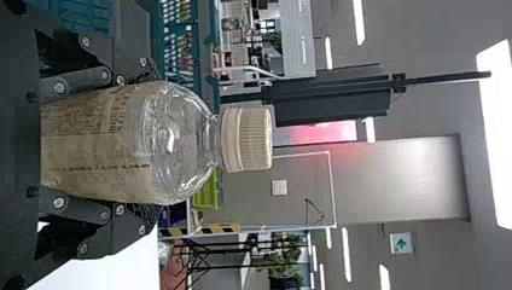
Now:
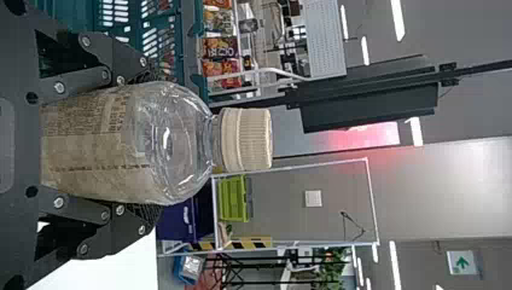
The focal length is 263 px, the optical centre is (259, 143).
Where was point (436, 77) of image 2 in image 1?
[389, 85]
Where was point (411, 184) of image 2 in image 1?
[364, 175]
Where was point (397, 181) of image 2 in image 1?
[353, 173]
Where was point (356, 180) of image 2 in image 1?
[318, 171]
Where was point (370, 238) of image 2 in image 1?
[328, 223]
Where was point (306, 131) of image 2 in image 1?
[277, 125]
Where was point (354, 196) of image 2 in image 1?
[316, 185]
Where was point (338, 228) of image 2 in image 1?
[301, 214]
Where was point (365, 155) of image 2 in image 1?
[326, 149]
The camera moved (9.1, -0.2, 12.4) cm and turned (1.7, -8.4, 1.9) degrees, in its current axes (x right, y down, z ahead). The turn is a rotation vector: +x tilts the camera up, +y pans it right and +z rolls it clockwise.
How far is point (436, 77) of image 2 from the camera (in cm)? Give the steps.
Same point in image 1: (389, 85)
Lens distortion: small
Corrected for the turn = (389, 85) rotated by (-1.7, 8.4, -1.9) degrees = (438, 83)
Disparity in y = 83 - 77 = 6 px, too small to triangulate
Depth by eye: about 126.3 cm
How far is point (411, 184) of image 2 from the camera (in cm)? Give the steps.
Same point in image 1: (364, 175)
Lens distortion: small
Corrected for the turn = (364, 175) rotated by (-1.7, 8.4, -1.9) degrees = (414, 181)
Disparity in x = 414 - 411 = 3 px, too small to triangulate
Depth by eye: about 192.5 cm
